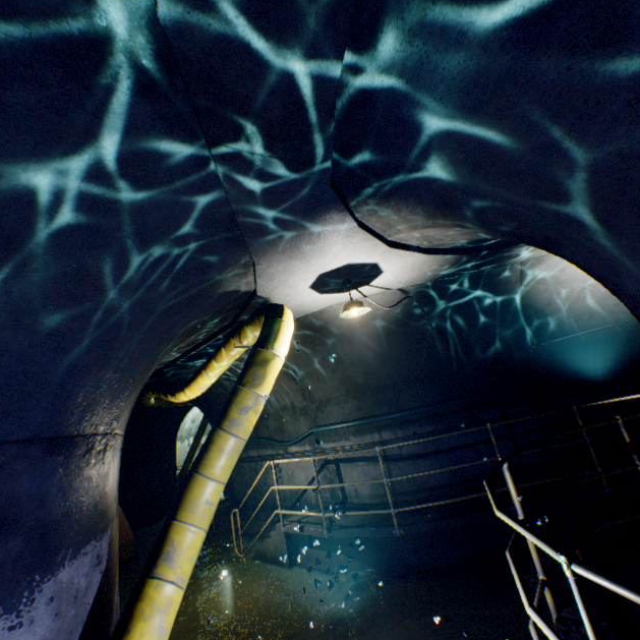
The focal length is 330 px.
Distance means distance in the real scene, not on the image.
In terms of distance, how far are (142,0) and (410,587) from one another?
6.99 m

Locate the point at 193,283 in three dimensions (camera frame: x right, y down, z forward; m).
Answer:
(-1.38, -0.40, 3.55)

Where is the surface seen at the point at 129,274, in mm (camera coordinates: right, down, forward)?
(-1591, -382, 2713)

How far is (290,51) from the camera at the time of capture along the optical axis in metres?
1.65

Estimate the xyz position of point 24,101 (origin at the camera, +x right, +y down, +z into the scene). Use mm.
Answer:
(-1325, -982, 1457)

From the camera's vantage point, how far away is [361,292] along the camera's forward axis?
4.98 metres

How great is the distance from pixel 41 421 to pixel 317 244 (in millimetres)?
2842

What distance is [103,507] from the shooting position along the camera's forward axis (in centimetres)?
307

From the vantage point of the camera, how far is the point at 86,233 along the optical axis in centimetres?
217

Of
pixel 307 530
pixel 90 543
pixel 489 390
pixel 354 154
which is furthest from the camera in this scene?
pixel 489 390

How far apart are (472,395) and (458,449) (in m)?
1.12

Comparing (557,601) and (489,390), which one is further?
(489,390)

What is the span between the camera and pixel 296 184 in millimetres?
2600

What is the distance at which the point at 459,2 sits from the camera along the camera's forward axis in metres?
1.53

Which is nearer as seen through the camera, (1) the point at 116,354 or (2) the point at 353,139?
(2) the point at 353,139

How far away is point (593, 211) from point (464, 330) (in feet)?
16.3

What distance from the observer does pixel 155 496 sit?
13.5 m

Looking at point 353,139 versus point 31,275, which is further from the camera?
point 353,139

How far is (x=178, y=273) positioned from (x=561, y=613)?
452 centimetres

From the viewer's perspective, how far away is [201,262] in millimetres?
3327

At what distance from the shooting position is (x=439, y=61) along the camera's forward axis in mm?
1775

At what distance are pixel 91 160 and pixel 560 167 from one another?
2.76 m

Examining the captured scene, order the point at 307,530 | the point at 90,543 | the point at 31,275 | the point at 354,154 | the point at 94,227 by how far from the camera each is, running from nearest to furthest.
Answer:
the point at 31,275 < the point at 94,227 < the point at 354,154 < the point at 90,543 < the point at 307,530
